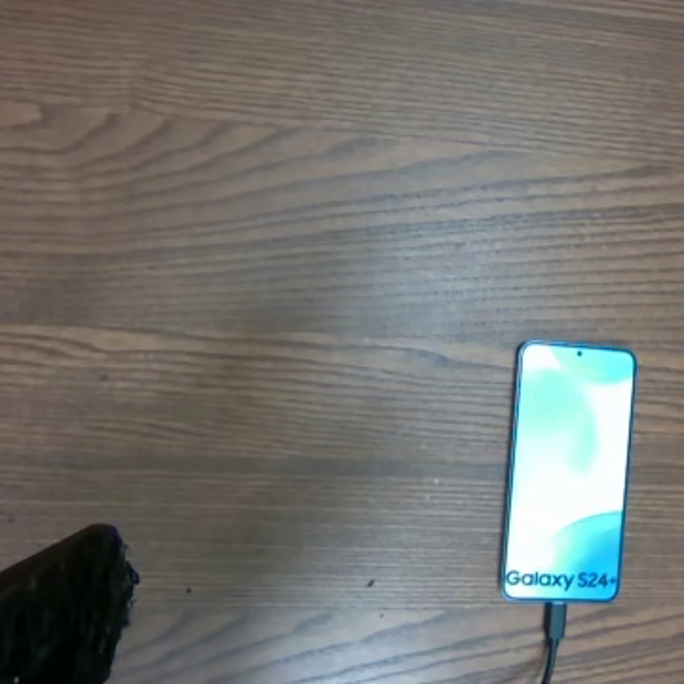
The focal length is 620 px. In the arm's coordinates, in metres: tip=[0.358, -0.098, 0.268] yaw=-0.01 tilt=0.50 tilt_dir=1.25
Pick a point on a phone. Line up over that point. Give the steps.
Phone: pixel (574, 388)
Where the gripper would land: (352, 409)
Gap right in the picture: about 0.135 m
Gap up in the picture: about 0.012 m
Picture right, in the arm's axes = (cos(yaw), sin(yaw)) = (cos(-0.01), sin(-0.01)) = (1.000, -0.010)
Picture up, in the arm's axes = (-sin(yaw), cos(yaw)) = (0.010, 1.000)
Move = gap right * picture right + gap up * picture up = 0.135 * (1.000, -0.010) + 0.012 * (0.010, 1.000) = (0.135, 0.011) m
New position = tip + move = (0.358, -0.098) + (0.135, 0.011) = (0.493, -0.087) m
Length of the move = sqrt(0.135^2 + 0.011^2) = 0.135 m
Lined up already (within 0.02 m)? 0.135 >= 0.02, so no
